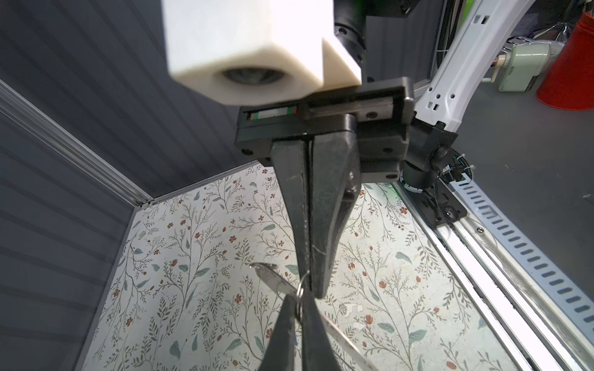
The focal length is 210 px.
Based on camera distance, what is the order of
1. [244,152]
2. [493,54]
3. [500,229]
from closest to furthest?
[244,152], [493,54], [500,229]

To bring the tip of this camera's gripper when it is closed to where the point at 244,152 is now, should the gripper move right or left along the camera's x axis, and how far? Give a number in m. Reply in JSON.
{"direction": "left", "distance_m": 0.034}

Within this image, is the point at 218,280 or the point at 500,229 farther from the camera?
the point at 218,280

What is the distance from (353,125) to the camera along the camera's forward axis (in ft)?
0.352

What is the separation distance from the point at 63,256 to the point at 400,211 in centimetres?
74.2

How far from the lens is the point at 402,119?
0.111 meters

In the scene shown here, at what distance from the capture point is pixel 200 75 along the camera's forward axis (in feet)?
0.164

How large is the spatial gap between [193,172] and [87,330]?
1.417ft

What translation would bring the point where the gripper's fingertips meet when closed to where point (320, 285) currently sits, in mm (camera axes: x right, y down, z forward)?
(13, -3, 13)

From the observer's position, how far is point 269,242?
0.460 meters

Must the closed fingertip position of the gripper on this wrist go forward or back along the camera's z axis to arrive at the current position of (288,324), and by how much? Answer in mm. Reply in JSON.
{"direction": "back", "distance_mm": 20}

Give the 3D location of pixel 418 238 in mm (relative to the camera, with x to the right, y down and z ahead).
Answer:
(221, 90, 381)

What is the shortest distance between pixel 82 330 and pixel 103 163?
15.50 inches

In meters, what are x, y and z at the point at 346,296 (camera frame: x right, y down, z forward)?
(0.084, 0.178, 0.357)

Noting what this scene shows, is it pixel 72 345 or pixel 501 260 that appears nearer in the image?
pixel 501 260

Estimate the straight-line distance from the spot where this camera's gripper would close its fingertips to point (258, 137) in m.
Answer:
0.084

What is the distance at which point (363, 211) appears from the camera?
44.2cm

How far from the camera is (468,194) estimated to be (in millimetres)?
403

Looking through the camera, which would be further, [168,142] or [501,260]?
[168,142]

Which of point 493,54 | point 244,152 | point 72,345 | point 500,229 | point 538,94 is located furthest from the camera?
point 538,94

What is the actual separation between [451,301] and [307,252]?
33.5 centimetres

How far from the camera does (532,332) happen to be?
281 mm

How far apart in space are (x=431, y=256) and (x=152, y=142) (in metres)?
0.719

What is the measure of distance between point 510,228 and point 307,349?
1.501 feet

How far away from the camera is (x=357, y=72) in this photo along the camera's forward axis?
10.2cm

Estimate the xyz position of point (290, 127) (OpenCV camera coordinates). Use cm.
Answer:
(-0.4, -3.0, 11.6)

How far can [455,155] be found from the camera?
17.65 inches
